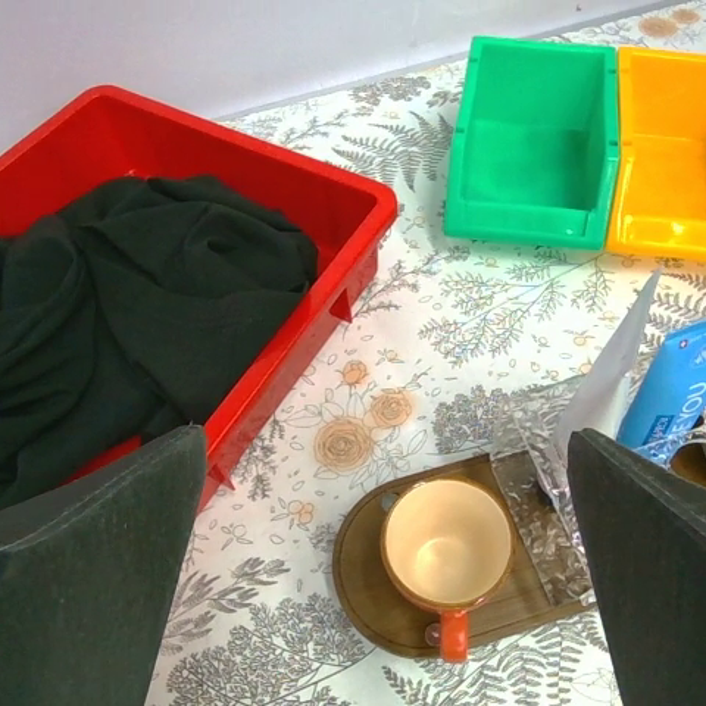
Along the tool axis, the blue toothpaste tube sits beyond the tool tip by 9 centimeters.
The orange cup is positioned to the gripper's right.
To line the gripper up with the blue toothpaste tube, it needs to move 13 centimeters to the right.
